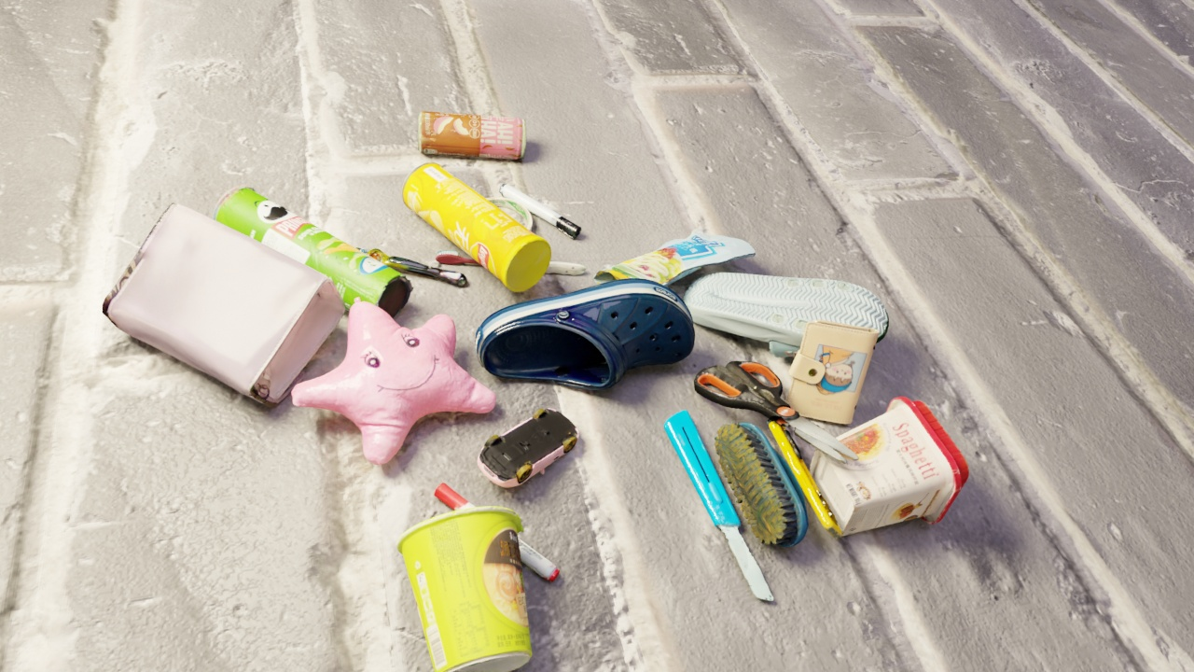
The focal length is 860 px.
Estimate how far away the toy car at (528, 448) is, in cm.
87.8
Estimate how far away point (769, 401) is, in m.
0.912
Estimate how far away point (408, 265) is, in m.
1.018
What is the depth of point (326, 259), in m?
0.945
